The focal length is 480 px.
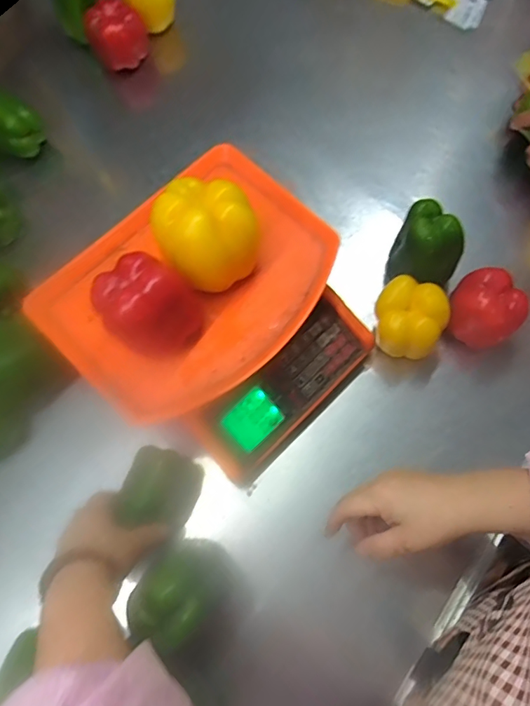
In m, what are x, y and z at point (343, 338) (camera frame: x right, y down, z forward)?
(0.091, -0.016, 0.551)

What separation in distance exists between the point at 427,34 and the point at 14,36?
0.677 meters

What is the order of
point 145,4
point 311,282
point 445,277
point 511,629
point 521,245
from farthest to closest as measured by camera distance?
point 145,4, point 521,245, point 445,277, point 311,282, point 511,629

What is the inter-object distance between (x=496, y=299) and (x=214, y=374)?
322 millimetres

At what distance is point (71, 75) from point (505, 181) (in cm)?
77.4

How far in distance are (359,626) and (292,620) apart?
8.0 centimetres

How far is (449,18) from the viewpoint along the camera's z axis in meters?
0.738

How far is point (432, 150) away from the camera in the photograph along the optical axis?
2.281ft

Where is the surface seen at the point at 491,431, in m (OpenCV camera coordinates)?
(0.278, 0.097, 0.574)

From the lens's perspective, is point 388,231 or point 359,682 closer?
point 359,682

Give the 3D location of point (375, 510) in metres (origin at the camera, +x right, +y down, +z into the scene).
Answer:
(0.097, 0.137, 0.410)

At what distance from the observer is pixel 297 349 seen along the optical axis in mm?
539

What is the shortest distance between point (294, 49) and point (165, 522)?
2.304ft

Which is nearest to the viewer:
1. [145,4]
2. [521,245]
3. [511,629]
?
[511,629]

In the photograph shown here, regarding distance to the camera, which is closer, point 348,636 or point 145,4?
point 348,636

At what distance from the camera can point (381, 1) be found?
2.464ft

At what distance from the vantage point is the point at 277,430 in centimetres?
54.0

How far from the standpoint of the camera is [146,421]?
0.461 meters

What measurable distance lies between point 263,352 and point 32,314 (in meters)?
0.228

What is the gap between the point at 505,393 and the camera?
1.975 feet

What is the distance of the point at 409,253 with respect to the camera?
562mm

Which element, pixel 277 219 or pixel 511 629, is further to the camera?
pixel 277 219

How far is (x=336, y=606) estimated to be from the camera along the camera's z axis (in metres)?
0.545
